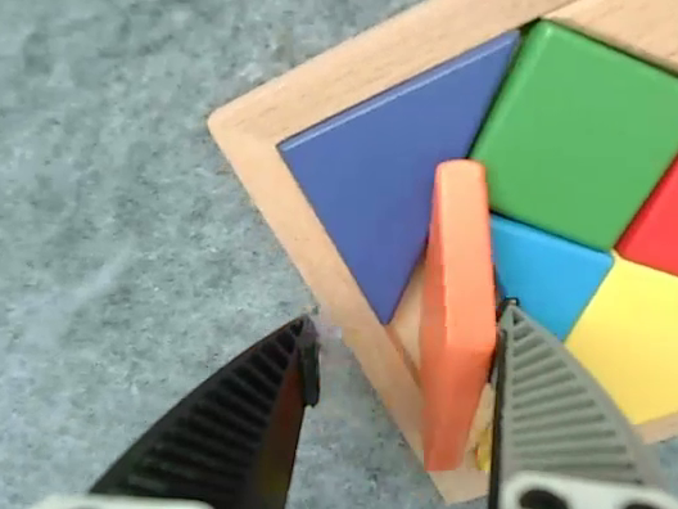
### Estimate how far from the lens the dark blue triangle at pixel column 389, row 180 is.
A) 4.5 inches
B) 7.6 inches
A) 4.5 inches

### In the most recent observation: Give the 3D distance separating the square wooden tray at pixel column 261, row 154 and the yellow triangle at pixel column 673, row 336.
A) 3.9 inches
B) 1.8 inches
A) 3.9 inches

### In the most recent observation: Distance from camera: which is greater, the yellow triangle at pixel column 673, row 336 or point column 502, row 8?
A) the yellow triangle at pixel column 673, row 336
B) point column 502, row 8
A) the yellow triangle at pixel column 673, row 336

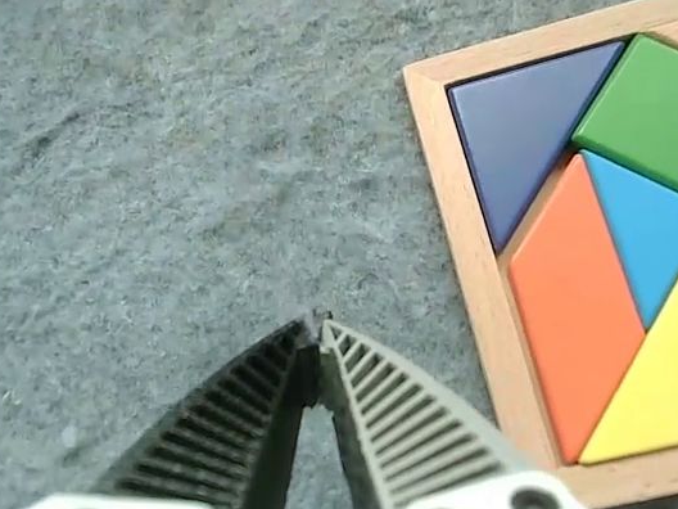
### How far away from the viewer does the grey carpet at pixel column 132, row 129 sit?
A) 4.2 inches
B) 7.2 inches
B) 7.2 inches

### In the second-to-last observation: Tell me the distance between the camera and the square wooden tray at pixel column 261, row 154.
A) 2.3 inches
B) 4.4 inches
B) 4.4 inches

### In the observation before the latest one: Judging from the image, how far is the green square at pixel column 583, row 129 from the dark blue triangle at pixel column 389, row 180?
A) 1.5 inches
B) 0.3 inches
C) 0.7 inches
A) 1.5 inches

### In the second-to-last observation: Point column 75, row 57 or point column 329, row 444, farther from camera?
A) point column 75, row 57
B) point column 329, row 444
B) point column 329, row 444

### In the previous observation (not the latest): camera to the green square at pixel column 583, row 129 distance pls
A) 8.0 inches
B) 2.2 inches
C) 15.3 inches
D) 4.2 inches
D) 4.2 inches

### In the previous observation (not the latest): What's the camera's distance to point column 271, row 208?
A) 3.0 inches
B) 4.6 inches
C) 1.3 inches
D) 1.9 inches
B) 4.6 inches

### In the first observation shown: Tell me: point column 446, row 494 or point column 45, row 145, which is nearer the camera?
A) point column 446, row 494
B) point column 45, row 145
B) point column 45, row 145

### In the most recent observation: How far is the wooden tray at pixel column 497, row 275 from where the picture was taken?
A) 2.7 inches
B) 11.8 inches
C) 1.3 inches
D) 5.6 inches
D) 5.6 inches

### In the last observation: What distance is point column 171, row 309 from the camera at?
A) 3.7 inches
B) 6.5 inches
B) 6.5 inches

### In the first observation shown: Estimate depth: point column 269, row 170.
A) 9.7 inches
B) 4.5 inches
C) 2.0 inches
B) 4.5 inches

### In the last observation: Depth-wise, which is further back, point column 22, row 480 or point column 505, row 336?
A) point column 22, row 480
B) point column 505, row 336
A) point column 22, row 480

